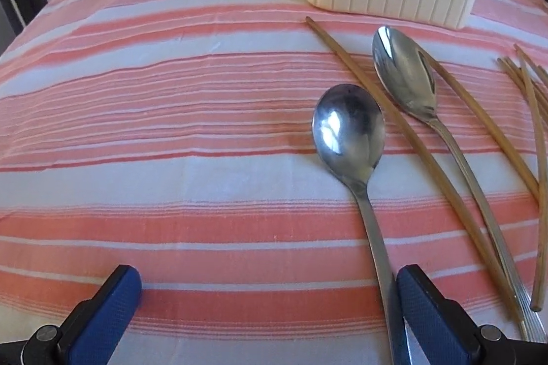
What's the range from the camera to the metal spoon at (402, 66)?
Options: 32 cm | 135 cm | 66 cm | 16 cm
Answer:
16 cm
